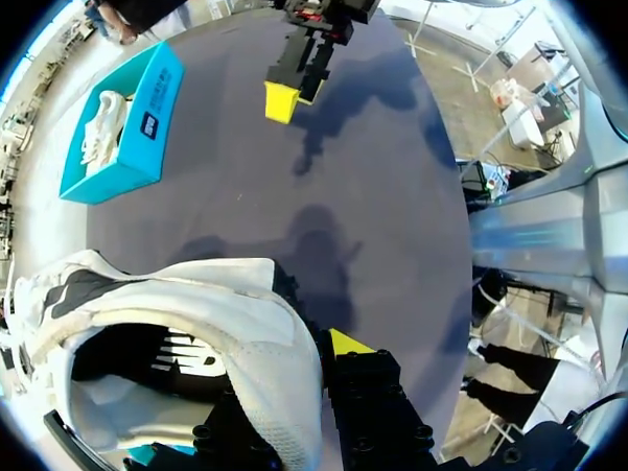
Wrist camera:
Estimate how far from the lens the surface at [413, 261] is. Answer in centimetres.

38.1

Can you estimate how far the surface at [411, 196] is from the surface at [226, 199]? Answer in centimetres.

34.8

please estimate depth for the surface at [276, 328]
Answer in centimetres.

7.4

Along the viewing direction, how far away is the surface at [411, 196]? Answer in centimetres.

38.9

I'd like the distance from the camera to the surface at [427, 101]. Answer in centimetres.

40.8

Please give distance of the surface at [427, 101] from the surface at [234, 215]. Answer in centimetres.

50.6

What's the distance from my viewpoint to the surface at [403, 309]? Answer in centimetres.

37.4

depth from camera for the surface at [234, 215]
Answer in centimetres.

38.5

